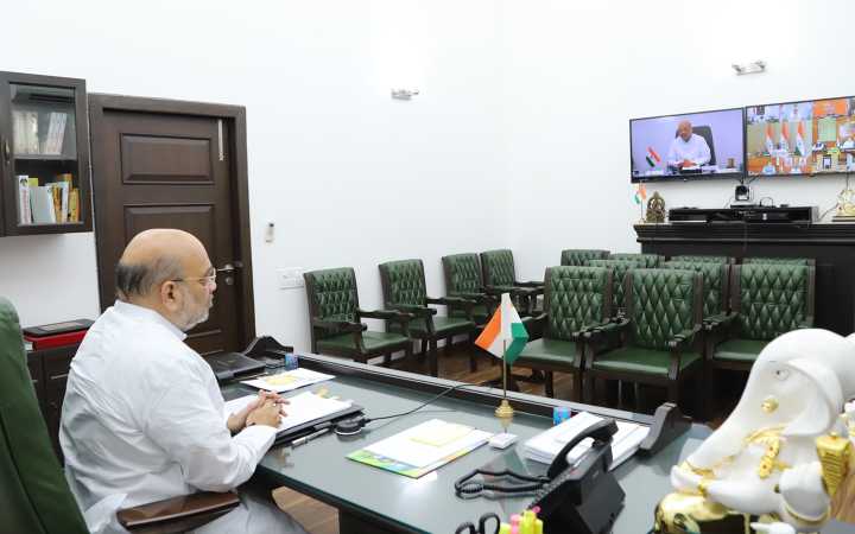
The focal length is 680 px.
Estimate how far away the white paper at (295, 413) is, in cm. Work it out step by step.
Edges: (225, 414), (354, 406)
Actual size ≈ 39.8 cm
Size in the image = √((354 - 225)² + (414 - 406)²) = 129 px
Distance = focal length · actual size / size in the image = 680 · 39.8 / 129 = 209.8 cm
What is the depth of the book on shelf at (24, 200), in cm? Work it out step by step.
Edges: (22, 175), (25, 225)
Actual size ≈ 26.6 cm
Size in the image = √((25 - 22)² + (225 - 175)²) = 50 px
Distance = focal length · actual size / size in the image = 680 · 26.6 / 50 = 361.8 cm
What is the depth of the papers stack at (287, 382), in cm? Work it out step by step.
Edges: (241, 382), (333, 376)
Actual size ≈ 33.6 cm
Size in the image = √((333 - 241)² + (382 - 376)²) = 92 px
Distance = focal length · actual size / size in the image = 680 · 33.6 / 92 = 248.3 cm
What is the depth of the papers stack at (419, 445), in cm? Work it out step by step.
Edges: (347, 457), (492, 434)
Actual size ≈ 38.4 cm
Size in the image = √((492 - 347)² + (457 - 434)²) = 147 px
Distance = focal length · actual size / size in the image = 680 · 38.4 / 147 = 177.6 cm
